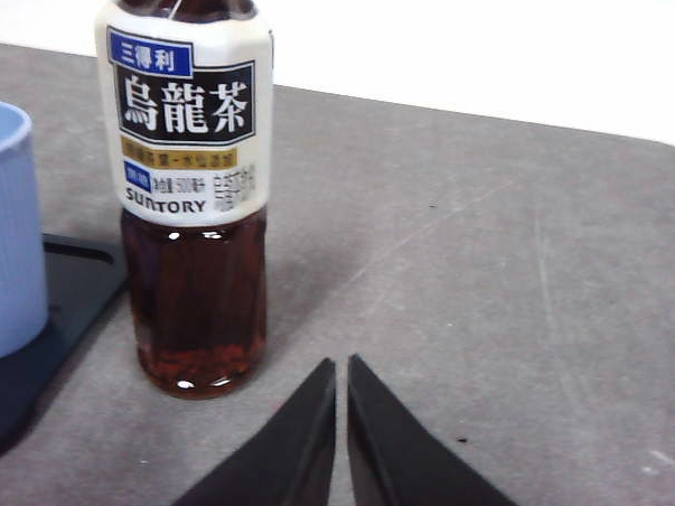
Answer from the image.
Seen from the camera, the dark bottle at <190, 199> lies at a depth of 7.5 in.
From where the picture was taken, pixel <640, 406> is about 11.1 in away.
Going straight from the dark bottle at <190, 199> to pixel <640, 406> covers 10.4 in.
